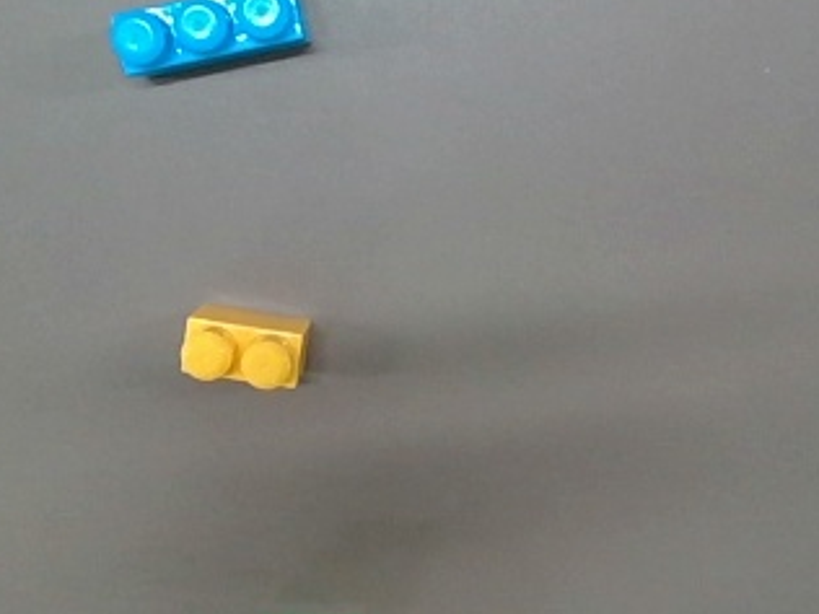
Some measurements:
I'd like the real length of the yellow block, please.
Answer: Roughly 6.3 cm.
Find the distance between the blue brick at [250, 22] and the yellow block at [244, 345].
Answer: Approximately 17.0 cm.
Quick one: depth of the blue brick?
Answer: The blue brick sits about 50.4 cm away.
